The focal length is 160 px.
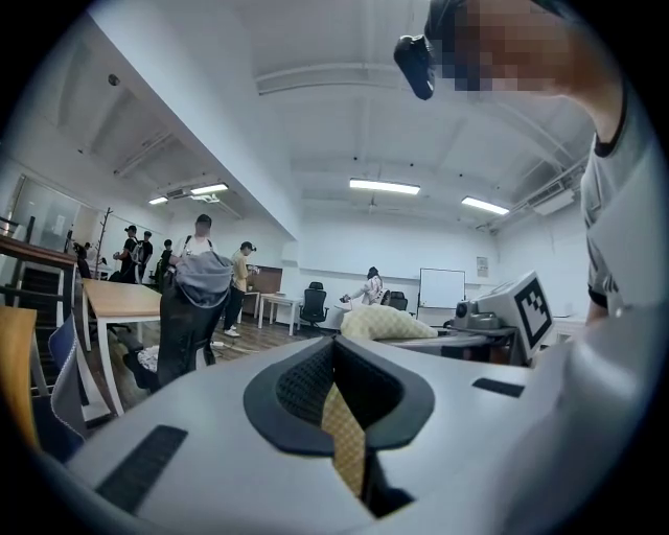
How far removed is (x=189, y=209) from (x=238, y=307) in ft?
11.95

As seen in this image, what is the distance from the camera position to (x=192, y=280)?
525 mm

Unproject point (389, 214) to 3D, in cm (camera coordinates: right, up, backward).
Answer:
(131.0, 114.0, -343.7)

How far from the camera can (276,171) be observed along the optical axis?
2.12m

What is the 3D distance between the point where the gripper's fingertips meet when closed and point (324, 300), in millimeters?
3152

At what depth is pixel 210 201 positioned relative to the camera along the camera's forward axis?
285.5cm

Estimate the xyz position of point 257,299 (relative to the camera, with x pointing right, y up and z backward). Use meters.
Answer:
(-1.762, -0.837, -3.444)

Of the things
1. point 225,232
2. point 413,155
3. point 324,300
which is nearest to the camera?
point 413,155

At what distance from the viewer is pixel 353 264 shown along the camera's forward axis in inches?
132.34

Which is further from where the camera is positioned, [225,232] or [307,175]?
[225,232]

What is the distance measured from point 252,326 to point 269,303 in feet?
2.28

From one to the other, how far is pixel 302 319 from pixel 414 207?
3.26 meters

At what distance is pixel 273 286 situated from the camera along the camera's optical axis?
11.325ft

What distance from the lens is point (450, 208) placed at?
9.713 ft

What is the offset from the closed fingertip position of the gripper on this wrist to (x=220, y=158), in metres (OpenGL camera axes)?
(-1.033, 1.016, -0.979)

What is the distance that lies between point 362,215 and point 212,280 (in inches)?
132.03

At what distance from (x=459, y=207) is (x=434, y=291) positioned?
2007 millimetres

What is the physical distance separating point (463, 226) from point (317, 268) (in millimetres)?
3777

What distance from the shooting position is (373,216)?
3467 millimetres

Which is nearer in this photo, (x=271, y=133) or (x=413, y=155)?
(x=271, y=133)

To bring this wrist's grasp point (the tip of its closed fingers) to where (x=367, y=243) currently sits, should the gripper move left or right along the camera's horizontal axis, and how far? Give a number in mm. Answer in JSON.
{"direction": "right", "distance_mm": 754}

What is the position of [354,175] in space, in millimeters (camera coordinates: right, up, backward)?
(391, 1573, -2552)

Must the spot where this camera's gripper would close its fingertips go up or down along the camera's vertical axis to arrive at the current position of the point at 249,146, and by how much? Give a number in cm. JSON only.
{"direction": "up", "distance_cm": 139.0}

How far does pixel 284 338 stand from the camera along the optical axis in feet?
8.21

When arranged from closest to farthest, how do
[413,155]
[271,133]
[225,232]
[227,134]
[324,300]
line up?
[227,134] → [271,133] → [413,155] → [324,300] → [225,232]

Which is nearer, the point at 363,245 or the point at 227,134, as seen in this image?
the point at 227,134

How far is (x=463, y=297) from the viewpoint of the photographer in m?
2.80
